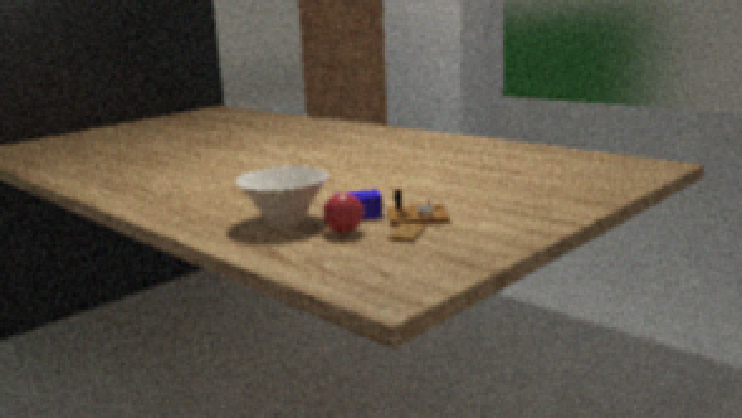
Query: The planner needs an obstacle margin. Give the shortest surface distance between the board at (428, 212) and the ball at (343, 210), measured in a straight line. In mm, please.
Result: 48
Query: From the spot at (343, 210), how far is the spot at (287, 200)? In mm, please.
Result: 97
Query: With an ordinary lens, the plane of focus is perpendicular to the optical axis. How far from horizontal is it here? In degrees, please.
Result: 73
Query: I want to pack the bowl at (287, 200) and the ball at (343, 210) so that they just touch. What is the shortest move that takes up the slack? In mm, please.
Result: 30
